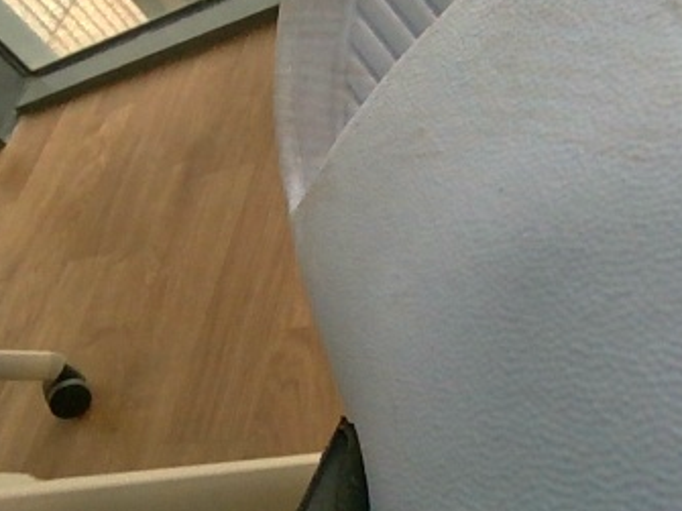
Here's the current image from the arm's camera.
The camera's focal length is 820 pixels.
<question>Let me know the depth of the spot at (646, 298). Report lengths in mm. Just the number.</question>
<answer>61</answer>
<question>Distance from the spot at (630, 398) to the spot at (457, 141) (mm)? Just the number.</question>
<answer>26</answer>
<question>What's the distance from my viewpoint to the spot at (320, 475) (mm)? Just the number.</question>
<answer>73</answer>
